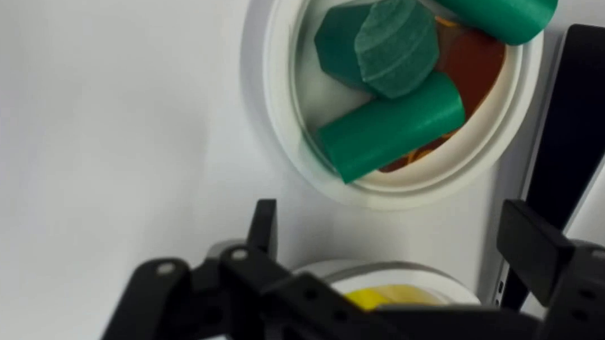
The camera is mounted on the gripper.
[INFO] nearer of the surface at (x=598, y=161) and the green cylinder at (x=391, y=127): green cylinder at (x=391, y=127)
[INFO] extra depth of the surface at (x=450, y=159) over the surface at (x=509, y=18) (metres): 0.043
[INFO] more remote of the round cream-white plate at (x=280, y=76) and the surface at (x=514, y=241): round cream-white plate at (x=280, y=76)
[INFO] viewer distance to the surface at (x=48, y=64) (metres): 0.160
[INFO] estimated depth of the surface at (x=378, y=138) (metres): 0.185
